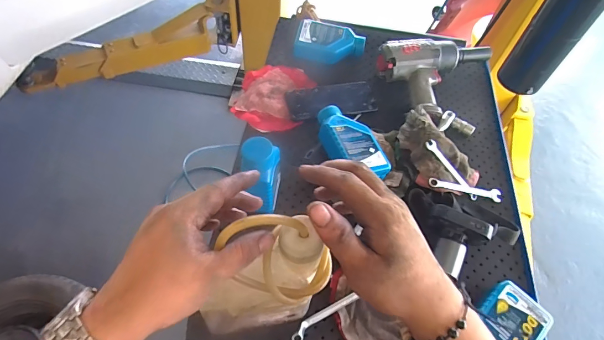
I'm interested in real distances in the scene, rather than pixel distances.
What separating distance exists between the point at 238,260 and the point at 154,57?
1454mm

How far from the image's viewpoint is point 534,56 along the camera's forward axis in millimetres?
1314

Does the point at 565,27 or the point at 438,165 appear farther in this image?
the point at 565,27

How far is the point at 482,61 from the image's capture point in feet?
2.511

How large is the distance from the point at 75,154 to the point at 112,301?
176.2 centimetres

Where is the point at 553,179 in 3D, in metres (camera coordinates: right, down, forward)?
(1.282, 0.046, 1.811)

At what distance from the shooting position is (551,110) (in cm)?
199.5

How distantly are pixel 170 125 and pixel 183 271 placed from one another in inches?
74.94

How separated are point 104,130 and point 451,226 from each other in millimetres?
1766

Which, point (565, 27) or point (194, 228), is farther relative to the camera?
point (565, 27)

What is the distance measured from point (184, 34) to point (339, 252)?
4.870 feet

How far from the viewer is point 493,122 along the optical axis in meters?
0.685

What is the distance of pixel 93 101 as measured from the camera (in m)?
1.665

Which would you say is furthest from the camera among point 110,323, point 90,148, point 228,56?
point 228,56

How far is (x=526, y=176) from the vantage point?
5.093ft

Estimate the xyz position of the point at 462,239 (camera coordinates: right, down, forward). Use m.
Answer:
(0.224, 0.097, 0.496)

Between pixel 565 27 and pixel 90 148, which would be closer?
pixel 565 27

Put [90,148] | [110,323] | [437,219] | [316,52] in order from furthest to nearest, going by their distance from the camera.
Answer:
[90,148] → [316,52] → [437,219] → [110,323]

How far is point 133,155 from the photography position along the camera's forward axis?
75.82 inches

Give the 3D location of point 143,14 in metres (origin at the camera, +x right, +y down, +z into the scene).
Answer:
(-0.978, -0.958, 2.196)

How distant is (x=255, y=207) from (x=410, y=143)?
1.161ft

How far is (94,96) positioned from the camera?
1653 mm

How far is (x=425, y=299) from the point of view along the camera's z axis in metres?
0.261
